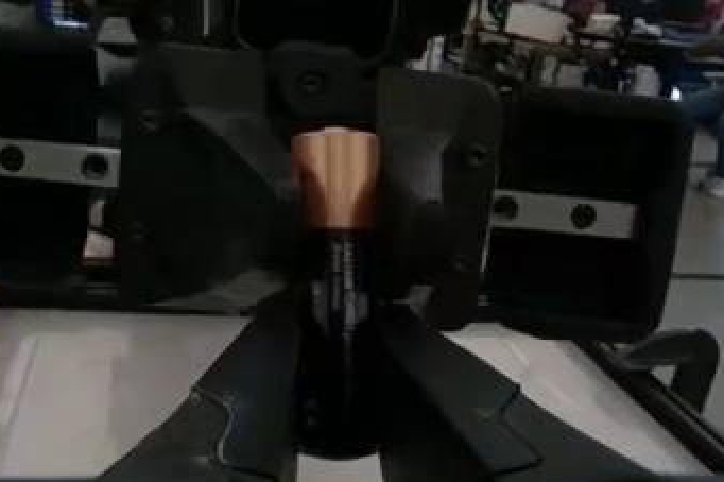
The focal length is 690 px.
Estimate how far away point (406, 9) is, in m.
0.183
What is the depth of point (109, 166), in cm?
15.8
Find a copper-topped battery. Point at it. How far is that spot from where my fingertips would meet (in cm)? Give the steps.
Where the fingertips would meet: pixel (329, 334), depth ≈ 10.9 cm
Copper-topped battery: pixel (334, 151), depth ≈ 10.3 cm
Forward = object depth − fingertip depth = 10.3 − 10.9 = -0.6 cm
Right of the fingertips ≈ 0.0 cm
Down from the fingertips ≈ -2.8 cm
Distance = √(forward² + right² + down²) = √((-0.6)² + 0.0² + (-2.8)²) = 2.9 cm
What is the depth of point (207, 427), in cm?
6.6
